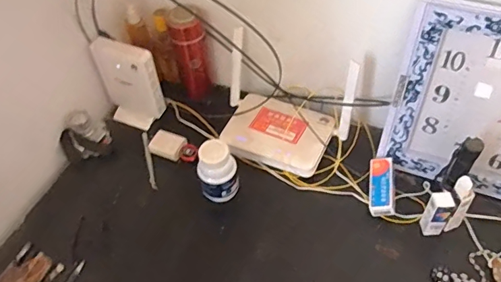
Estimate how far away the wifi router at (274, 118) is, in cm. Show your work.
Opposite edges: (230, 89), (350, 126)
Physical size ≈ 23.2 cm
Size in pixels = sqrt((350 - 230)^2 + (126 - 89)^2) = 126 px
Focal length ≈ 450 px
Distance = focal length * physical size / size in pixels = 450 * 23.2 / 126 = 82.9 cm
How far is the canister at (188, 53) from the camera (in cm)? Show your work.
Opposite edges: (180, 6), (203, 97)
Physical size ≈ 18.5 cm
Size in pixels = sqrt((203 - 180)^2 + (97 - 6)^2) = 94 px
Distance = focal length * physical size / size in pixels = 450 * 18.5 / 94 = 88.6 cm
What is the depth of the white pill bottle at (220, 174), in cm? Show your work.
Opposite edges: (213, 138), (221, 203)
Physical size ≈ 11.2 cm
Size in pixels = sqrt((221 - 213)^2 + (203 - 138)^2) = 65 px
Distance = focal length * physical size / size in pixels = 450 * 11.2 / 65 = 77.5 cm
